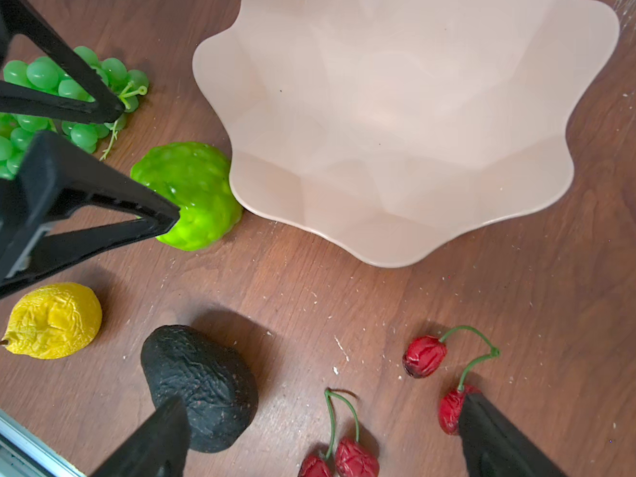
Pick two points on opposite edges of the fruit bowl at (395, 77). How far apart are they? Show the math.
Real size ≈ 23.0 cm
Edge pixels: (212, 106), (574, 106)
Size in the image = 574 - 212 = 362 px
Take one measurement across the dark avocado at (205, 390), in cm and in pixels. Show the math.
Real size ≈ 8.9 cm
Edge pixels: (155, 329), (241, 433)
Size in the image = sqrt((241 - 155)^2 + (433 - 329)^2) = 135 px
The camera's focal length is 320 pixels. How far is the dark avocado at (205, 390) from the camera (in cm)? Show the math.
Distance = focal length * real size / size in the image = 320 * 8.9 / 135 = 21.1 cm
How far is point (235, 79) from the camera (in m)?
0.236
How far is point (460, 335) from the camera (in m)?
0.234
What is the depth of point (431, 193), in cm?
22.4
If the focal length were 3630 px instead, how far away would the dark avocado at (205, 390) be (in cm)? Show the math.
Distance = focal length * real size / size in the image = 3630 * 8.9 / 135 = 239.3 cm
